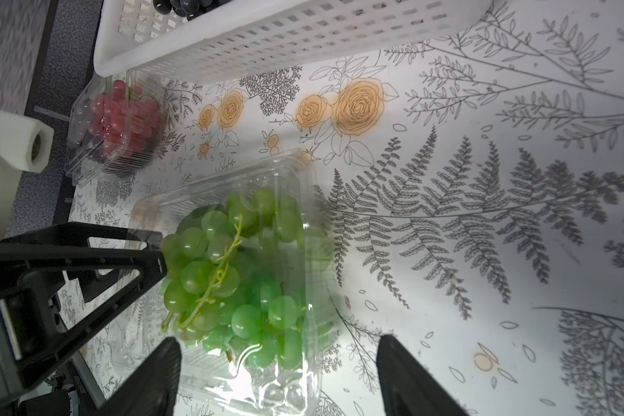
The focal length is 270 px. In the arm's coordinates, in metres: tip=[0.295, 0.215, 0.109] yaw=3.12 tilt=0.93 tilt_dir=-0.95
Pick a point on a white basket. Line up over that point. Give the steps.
White basket: at (353, 3)
Where the gripper would land: (374, 315)
Offset right in the picture ~ 0.027 m, ignoring height (the point only appears left of the landing spot because of the viewpoint)
Offset up in the picture ~ 0.144 m
Picture right, in the arm's axes = (cos(yaw), sin(yaw)) = (cos(3.12), sin(3.12)) = (-1.000, 0.022)
Picture up, in the arm's axes = (-sin(yaw), cos(yaw)) = (-0.022, -1.000)
Move = offset right * picture right + offset up * picture up = 0.027 * (-1.000, 0.022) + 0.144 * (-0.022, -1.000) = (-0.030, -0.143) m
Target = tip + move = (0.295, 0.215) + (-0.030, -0.143) = (0.265, 0.072) m
Distance to move = sqrt((-0.030)**2 + (-0.143)**2) = 0.146 m
Already lined up (within 0.02 m)? 0.146 >= 0.02, so no
